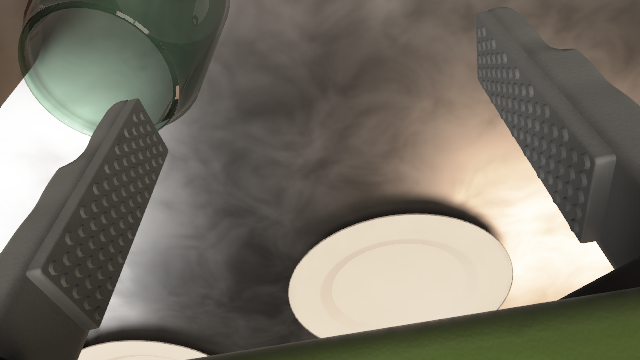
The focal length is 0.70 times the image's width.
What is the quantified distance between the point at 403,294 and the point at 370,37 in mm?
298

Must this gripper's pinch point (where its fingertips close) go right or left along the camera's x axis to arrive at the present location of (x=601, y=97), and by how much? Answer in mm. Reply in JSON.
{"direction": "right", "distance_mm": 58}

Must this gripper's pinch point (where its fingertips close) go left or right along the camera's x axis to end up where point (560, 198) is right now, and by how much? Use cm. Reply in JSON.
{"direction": "right", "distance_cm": 5.4}

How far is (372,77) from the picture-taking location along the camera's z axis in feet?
1.113

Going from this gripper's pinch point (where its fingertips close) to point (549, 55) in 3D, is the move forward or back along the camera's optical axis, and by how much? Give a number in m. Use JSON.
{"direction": "back", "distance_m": 0.042}

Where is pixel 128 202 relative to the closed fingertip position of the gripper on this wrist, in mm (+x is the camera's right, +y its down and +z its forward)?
(-49, 35, -17)

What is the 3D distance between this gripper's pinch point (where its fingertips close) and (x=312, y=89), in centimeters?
20.5

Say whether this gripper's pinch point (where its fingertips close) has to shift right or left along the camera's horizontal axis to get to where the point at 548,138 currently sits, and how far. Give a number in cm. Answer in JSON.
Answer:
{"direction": "right", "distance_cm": 5.2}

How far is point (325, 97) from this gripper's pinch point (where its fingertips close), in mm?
209

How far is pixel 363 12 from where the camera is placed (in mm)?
308

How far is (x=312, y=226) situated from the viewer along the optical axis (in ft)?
1.439

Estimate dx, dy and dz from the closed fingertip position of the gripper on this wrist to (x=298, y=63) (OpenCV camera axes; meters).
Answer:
(-0.012, -0.056, 0.187)

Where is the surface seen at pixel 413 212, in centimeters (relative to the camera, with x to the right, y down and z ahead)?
(8.9, 3.1, 43.0)

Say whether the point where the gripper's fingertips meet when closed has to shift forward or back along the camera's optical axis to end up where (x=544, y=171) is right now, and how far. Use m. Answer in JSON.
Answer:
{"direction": "back", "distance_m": 0.042}

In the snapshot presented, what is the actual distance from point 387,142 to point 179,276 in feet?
0.876

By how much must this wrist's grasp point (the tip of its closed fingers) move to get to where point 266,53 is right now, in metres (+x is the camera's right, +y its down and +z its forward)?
(-0.034, -0.062, 0.182)

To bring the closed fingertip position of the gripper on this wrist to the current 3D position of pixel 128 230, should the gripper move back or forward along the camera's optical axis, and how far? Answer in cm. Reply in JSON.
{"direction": "back", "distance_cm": 2.0}

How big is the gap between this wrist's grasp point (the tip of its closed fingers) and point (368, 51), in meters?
0.197

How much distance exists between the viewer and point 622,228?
7.9 cm

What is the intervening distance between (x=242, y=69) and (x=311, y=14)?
65 millimetres
